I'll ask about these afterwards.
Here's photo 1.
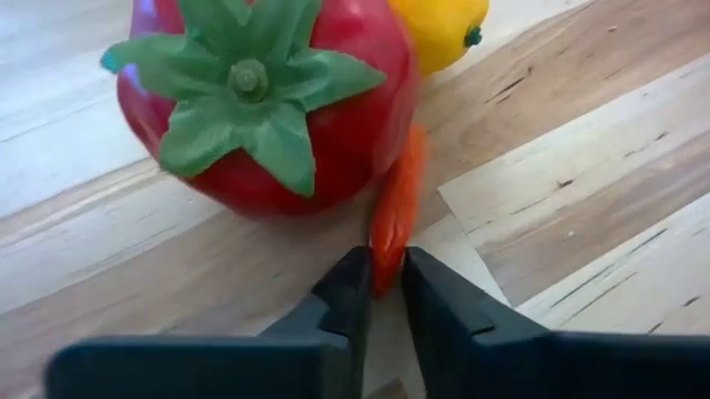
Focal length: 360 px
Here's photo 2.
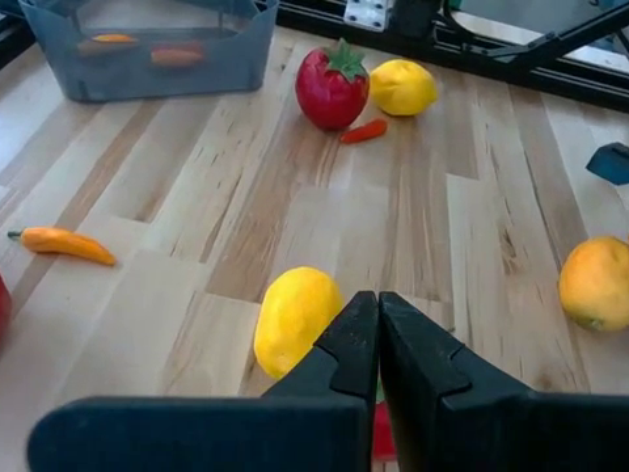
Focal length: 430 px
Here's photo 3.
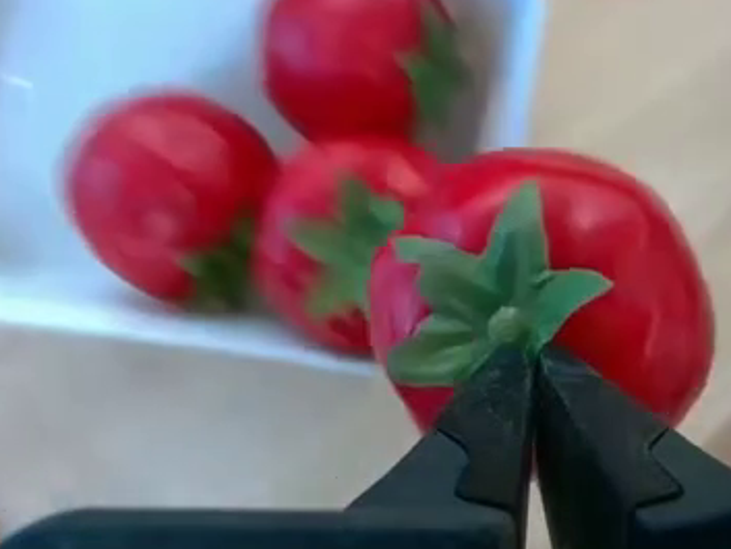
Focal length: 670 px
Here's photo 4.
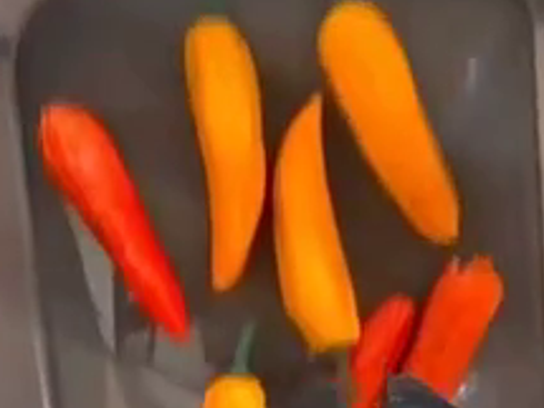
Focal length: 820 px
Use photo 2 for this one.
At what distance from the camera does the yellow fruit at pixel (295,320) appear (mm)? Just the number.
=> 226
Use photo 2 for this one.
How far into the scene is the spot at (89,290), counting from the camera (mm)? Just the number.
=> 269
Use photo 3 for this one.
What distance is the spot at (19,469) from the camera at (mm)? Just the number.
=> 283
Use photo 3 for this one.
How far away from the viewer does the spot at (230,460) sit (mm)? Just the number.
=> 280
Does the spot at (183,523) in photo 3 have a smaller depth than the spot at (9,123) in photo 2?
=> Yes.
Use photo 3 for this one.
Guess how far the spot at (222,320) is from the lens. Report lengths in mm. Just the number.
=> 227
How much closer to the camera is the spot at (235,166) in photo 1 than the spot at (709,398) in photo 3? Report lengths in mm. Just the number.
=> 205
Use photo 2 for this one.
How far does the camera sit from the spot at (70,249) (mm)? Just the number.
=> 277
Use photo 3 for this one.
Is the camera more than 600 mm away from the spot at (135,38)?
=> No.
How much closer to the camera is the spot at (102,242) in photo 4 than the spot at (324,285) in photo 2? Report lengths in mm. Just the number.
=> 58
